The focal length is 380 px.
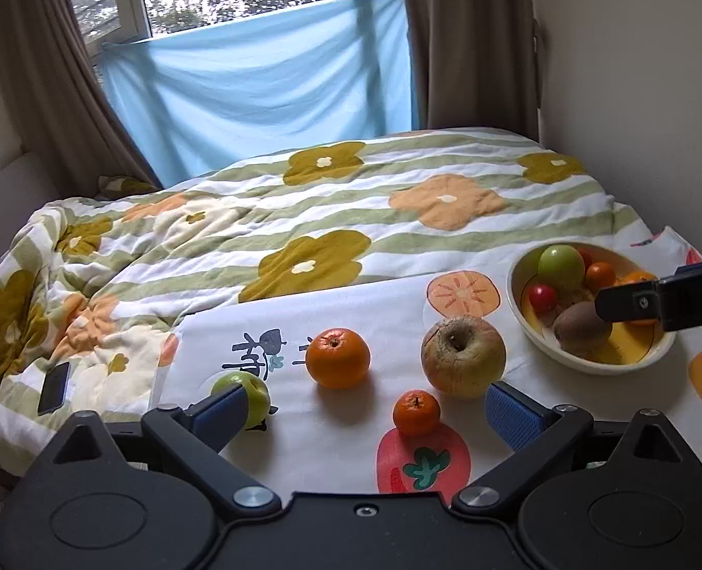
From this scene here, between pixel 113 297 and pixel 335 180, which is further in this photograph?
pixel 335 180

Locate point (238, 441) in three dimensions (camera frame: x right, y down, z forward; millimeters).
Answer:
(-103, 141, 317)

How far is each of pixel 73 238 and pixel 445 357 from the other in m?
1.276

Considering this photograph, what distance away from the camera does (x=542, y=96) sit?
4.221 ft

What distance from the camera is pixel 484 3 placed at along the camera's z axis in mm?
1124

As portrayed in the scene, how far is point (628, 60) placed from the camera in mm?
754

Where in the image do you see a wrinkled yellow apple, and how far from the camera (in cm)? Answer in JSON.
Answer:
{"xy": [463, 357], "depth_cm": 28.6}

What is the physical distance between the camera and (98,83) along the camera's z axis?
1.172m

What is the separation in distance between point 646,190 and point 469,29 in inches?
33.96

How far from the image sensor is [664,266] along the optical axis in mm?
395

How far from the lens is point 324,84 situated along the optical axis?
4.755 ft

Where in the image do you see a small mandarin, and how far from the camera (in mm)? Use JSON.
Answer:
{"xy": [415, 411], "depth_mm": 288}

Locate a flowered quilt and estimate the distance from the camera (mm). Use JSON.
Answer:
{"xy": [321, 211], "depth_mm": 982}

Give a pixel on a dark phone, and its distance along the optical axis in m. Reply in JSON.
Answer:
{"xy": [53, 388], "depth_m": 0.630}

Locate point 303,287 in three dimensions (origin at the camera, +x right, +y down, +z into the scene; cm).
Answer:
(-9.5, 0.4, 75.1)

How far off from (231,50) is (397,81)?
718 millimetres

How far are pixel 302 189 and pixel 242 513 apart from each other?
3.644 ft

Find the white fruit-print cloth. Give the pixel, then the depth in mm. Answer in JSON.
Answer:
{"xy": [321, 436], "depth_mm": 312}

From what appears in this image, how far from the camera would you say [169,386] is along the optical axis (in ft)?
1.218

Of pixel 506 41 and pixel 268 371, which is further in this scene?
pixel 506 41

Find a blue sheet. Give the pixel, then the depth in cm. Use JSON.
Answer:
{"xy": [260, 87], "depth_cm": 141.7}

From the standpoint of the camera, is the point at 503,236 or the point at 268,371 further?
the point at 503,236

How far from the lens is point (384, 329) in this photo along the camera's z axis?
399mm
